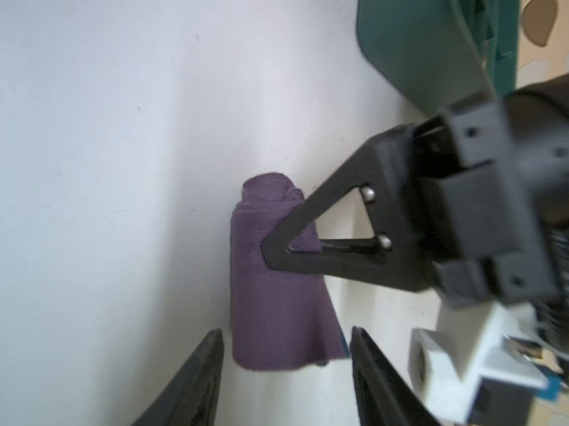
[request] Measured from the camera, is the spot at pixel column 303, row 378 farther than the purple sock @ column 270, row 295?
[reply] Yes
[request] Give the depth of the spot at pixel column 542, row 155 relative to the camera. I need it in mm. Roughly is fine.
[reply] 85 millimeters
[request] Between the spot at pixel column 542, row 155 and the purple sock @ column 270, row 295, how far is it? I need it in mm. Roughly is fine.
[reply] 125 millimeters
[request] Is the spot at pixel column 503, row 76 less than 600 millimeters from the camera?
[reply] Yes
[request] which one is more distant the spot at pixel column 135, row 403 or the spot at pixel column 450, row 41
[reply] The spot at pixel column 450, row 41
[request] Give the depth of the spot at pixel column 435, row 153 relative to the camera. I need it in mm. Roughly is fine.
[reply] 94 millimeters
